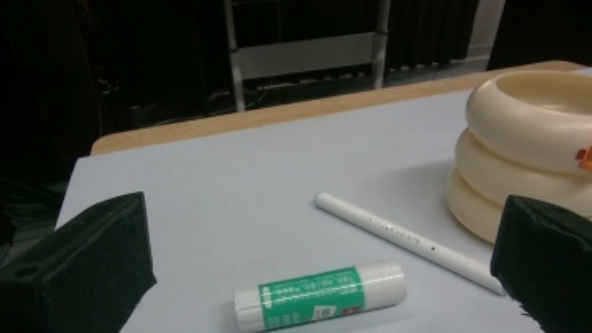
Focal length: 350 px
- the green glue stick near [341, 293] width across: 2.6 cm
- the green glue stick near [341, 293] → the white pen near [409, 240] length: 7.5 cm
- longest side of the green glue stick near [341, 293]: 9.5 cm
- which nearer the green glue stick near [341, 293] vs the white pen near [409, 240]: the green glue stick
